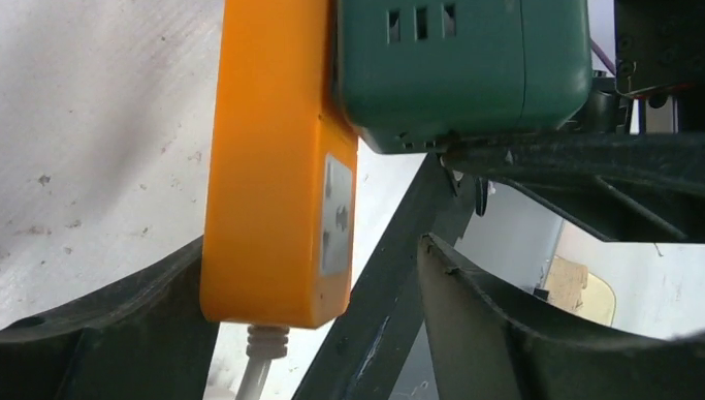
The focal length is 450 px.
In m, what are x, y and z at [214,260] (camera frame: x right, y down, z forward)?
(-0.035, 0.015, 0.111)

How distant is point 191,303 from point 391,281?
0.31 metres

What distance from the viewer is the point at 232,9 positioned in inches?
4.57

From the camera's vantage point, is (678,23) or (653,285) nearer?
(678,23)

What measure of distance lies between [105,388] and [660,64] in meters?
0.18

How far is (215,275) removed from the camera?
0.363 feet

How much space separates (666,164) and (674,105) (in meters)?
0.07

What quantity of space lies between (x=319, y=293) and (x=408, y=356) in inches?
14.32

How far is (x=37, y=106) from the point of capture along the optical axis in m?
0.17

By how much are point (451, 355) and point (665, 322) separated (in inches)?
106.20

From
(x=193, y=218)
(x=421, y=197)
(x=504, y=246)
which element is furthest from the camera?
(x=504, y=246)

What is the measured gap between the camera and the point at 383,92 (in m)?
0.10

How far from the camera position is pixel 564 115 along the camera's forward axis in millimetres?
104

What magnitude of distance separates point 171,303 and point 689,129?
176 mm

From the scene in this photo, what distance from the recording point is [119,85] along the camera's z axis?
191 millimetres

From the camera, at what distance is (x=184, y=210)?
22.6 cm

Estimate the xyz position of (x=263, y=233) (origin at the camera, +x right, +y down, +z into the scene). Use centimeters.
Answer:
(-2.2, 0.8, 11.1)

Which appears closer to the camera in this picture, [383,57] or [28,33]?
[383,57]

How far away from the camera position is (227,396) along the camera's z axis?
0.27 metres

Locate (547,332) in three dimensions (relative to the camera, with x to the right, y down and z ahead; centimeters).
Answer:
(3.0, 2.0, 7.0)

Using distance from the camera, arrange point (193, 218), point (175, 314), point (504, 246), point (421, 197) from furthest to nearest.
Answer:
point (504, 246) → point (421, 197) → point (193, 218) → point (175, 314)

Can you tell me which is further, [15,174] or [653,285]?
[653,285]

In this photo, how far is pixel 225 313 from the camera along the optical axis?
11.2cm
